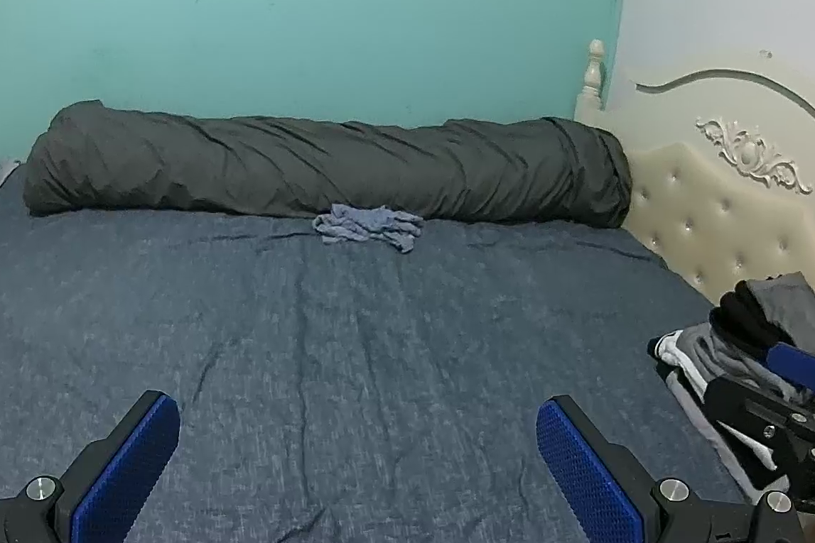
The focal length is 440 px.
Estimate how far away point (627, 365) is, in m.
0.674
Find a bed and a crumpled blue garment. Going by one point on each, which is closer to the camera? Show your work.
Bed: pixel (284, 385), depth ≈ 60.1 cm
Crumpled blue garment: pixel (369, 227), depth ≈ 103.2 cm
Depths: 60.1 < 103.2
Closer to the camera: bed
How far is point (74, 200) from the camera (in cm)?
94.2
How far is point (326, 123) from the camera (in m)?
1.199
